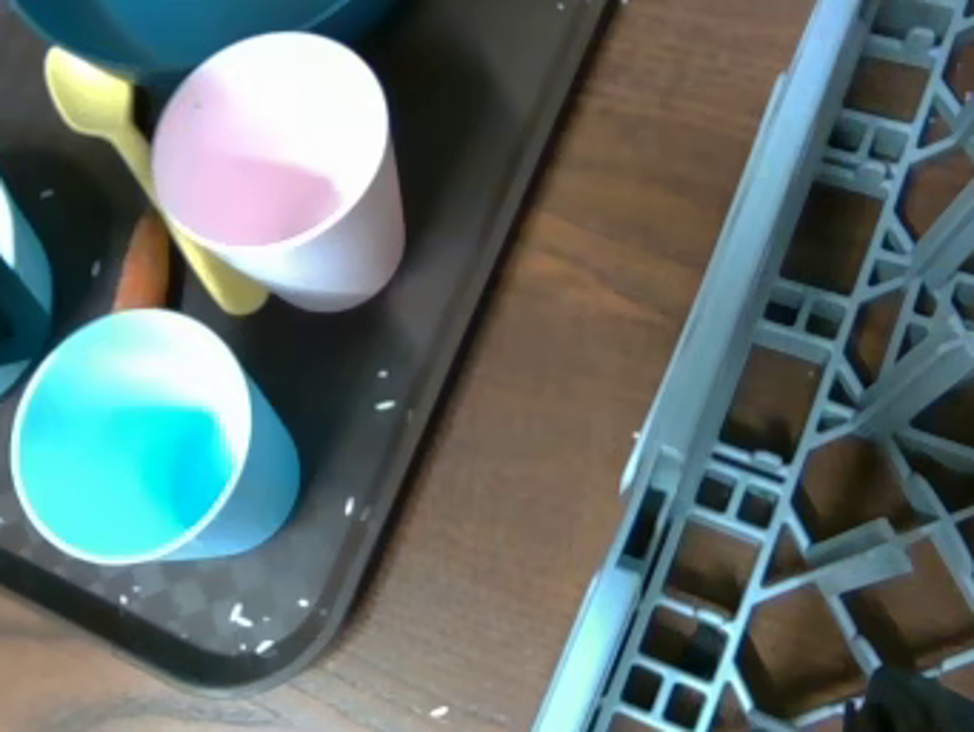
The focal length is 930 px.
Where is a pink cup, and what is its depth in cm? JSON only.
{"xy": [275, 164], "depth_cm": 33.3}
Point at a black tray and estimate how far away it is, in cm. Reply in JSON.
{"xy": [478, 55], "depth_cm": 37.3}
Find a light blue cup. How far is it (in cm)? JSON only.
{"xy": [152, 450], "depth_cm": 33.0}
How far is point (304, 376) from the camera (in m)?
0.355
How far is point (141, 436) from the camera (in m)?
0.324
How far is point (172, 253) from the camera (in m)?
0.381
